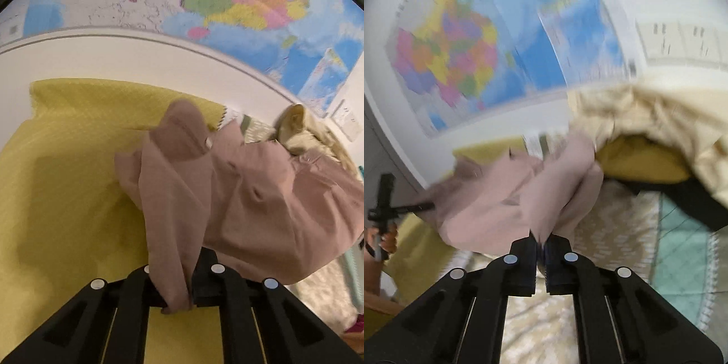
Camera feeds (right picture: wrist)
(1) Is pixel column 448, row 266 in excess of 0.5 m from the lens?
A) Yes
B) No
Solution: B)
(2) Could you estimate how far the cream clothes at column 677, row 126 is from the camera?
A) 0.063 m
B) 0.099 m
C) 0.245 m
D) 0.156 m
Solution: D)
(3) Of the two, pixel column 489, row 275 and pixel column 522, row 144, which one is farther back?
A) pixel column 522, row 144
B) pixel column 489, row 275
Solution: A)
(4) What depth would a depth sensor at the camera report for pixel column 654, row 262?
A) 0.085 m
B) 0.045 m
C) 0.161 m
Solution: C)
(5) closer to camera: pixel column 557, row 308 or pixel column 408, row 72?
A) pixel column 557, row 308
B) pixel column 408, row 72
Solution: A)
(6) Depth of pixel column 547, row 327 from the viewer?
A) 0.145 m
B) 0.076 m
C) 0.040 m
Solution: A)
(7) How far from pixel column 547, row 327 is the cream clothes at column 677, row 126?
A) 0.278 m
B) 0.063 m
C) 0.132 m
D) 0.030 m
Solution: A)
